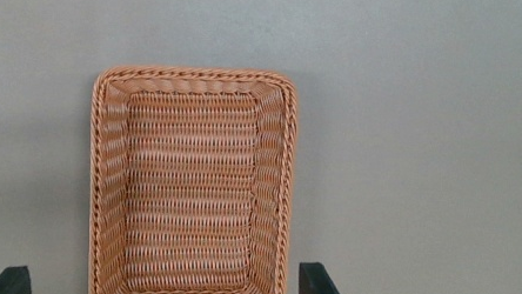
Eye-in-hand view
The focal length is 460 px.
<question>What is the forward (approach-axis) distance from the jaw tips to the basket near (x=194, y=145), in millimeters? Roughly is fine.</question>
<answer>435 millimetres</answer>
<question>Tell me the sideways distance I'd have to cover to line up with the basket near (x=194, y=145). Answer in millimeters. Roughly is fine.</question>
<answer>right 13 millimetres</answer>
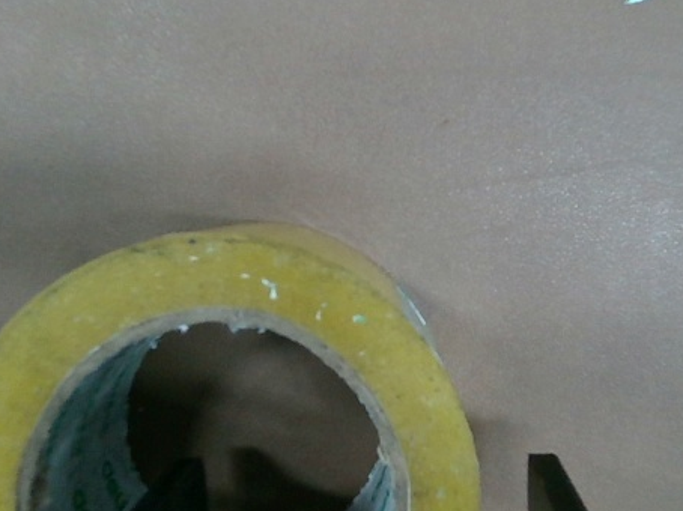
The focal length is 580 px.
<question>Tell me the sideways distance I'd have to cover to line up with the tape near (x=38, y=477). Answer in millimeters. Roughly is fine.</question>
<answer>left 64 millimetres</answer>
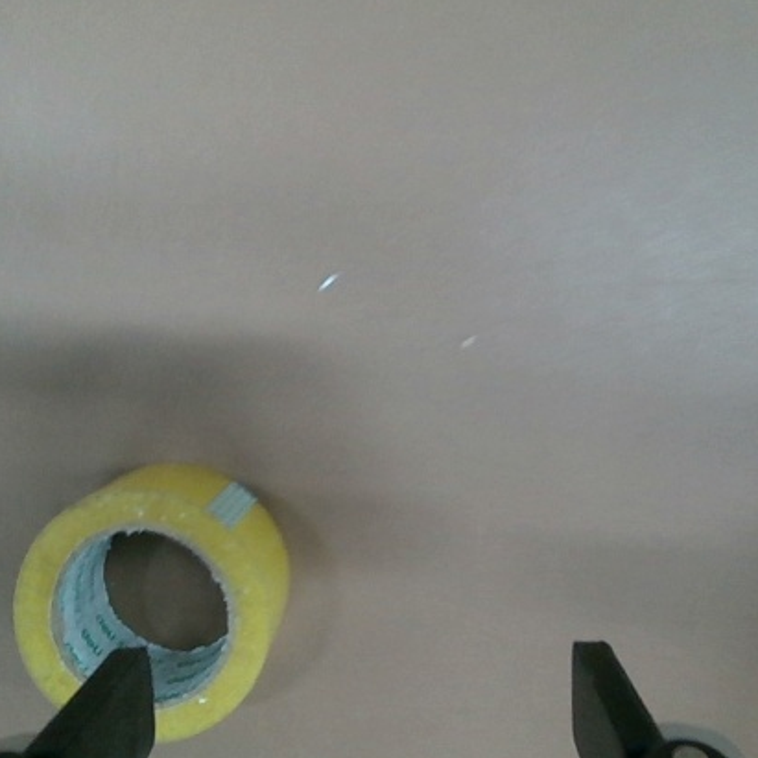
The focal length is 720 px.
<question>Tell me the sideways distance I'd have to cover to line up with the tape near (x=67, y=620). Answer in millimeters. Roughly is fine.</question>
<answer>left 135 millimetres</answer>
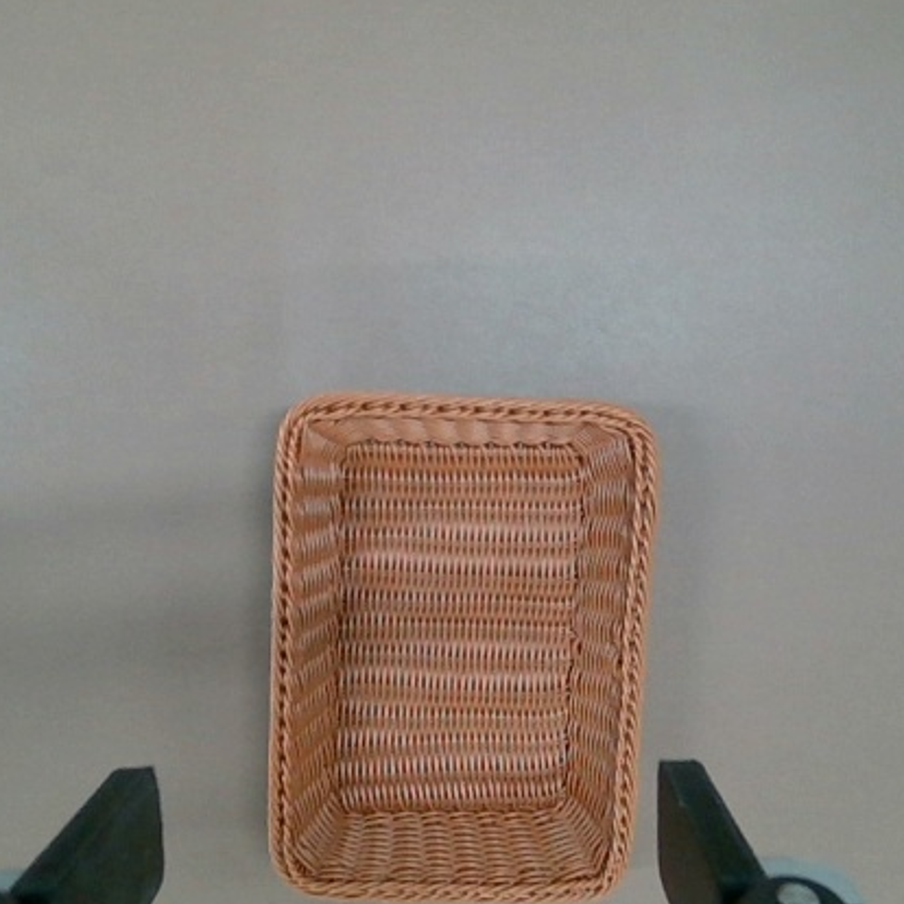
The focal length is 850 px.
<question>Tell me the sideways distance I'd have to cover to line up with the basket near (x=464, y=577). Answer in millimeters. Roughly is fine.</question>
<answer>right 13 millimetres</answer>
